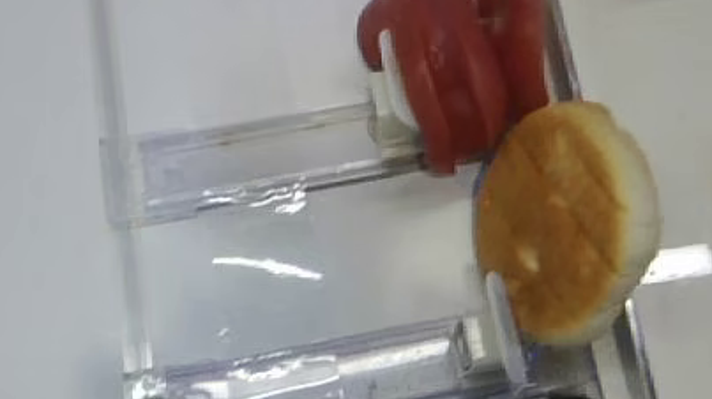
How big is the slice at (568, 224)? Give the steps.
Real span: about 8.6 cm
Opposite edges: (568, 103), (568, 343)
Apparent span = 343 - 103 = 240 px
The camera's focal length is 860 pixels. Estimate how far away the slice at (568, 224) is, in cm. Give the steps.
Depth = focal length * real span / apparent span = 860 * 8.6 / 240 = 30.8 cm
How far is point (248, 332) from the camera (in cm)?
35.6
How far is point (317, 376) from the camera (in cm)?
35.1
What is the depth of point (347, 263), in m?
0.36
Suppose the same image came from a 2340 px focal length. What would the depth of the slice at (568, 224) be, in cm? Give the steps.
Depth = focal length * real span / apparent span = 2340 * 8.6 / 240 = 83.8 cm
